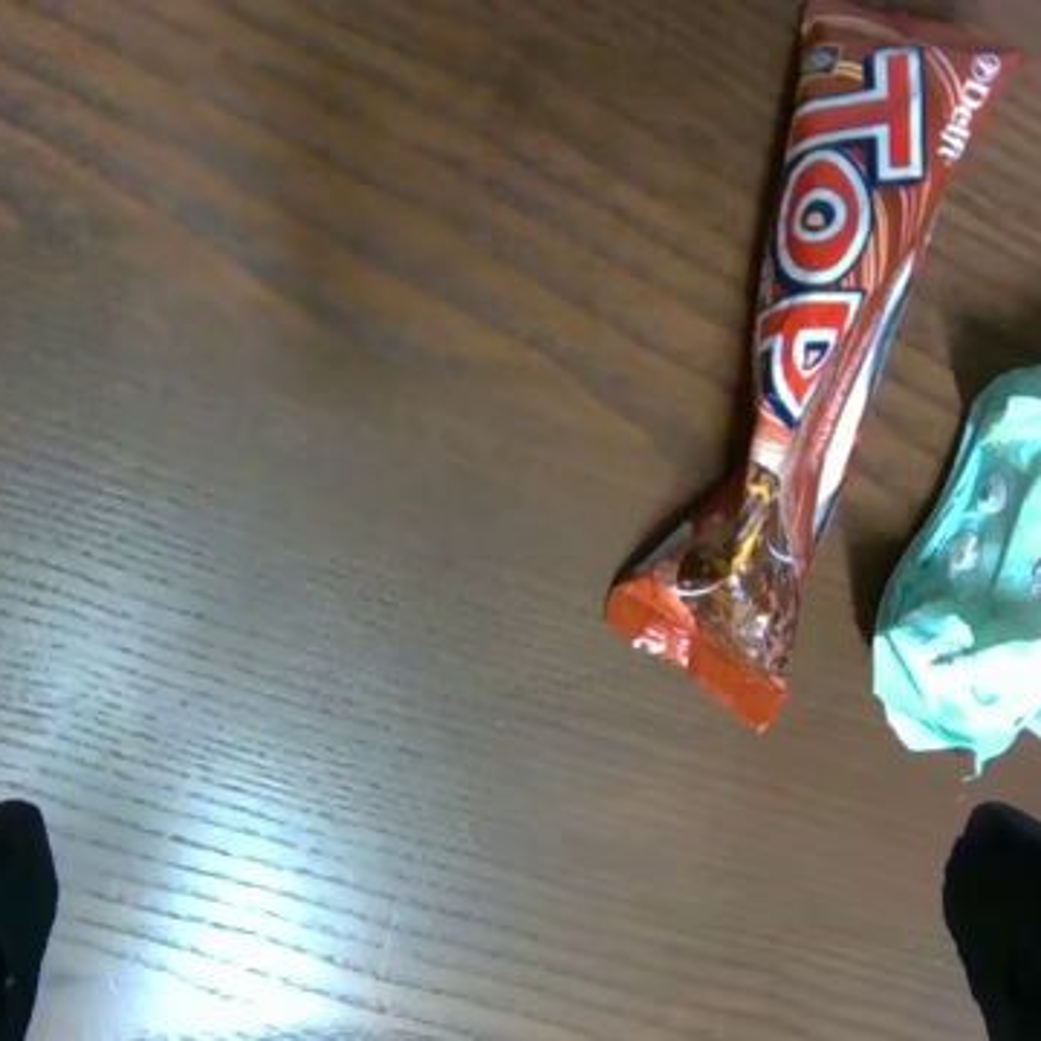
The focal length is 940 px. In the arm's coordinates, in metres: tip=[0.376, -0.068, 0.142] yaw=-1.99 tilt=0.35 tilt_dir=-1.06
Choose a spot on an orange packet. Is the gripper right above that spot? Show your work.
Orange packet: at (900, 85)
Spot straight below the gripper: (367, 550)
Offset right in the image ≈ 0.120 m
Offset up in the image ≈ 0.114 m
Image right, in the arm's axes = (cos(yaw), sin(yaw)) = (cos(-1.99), sin(-1.99)) = (-0.407, -0.913)
Image up, in the arm's axes = (-sin(yaw), cos(yaw)) = (0.913, -0.407)
Move = offset right × image right + offset up × image up = 0.120 × (-0.407, -0.913) + 0.114 × (0.913, -0.407) = (0.055, -0.156) m
New position = tip + move = (0.376, -0.068) + (0.055, -0.156) = (0.431, -0.224) m
Distance to move = √(0.055² + (-0.156)²) = 0.165 m
Lined up (within 0.02 m)? 0.165 ≥ 0.02, so no
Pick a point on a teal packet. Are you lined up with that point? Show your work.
Teal packet: at (1001, 576)
Spot straight below the gripper: (367, 550)
Offset right in the image ≈ 0.163 m
Offset up in the image ≈ -0.005 m
Image right, in the arm's axes = (cos(yaw), sin(yaw)) = (cos(-1.99), sin(-1.99)) = (-0.407, -0.913)
Image up, in the arm's axes = (-sin(yaw), cos(yaw)) = (0.913, -0.407)
Move = offset right × image right + offset up × image up = 0.163 × (-0.407, -0.913) + (-0.005) × (0.913, -0.407) = (-0.071, -0.147) m
New position = tip + move = (0.376, -0.068) + (-0.071, -0.147) = (0.305, -0.215) m
Distance to move = √((-0.071)² + (-0.147)²) = 0.163 m
Lined up (within 0.02 m)? 0.163 ≥ 0.02, so no
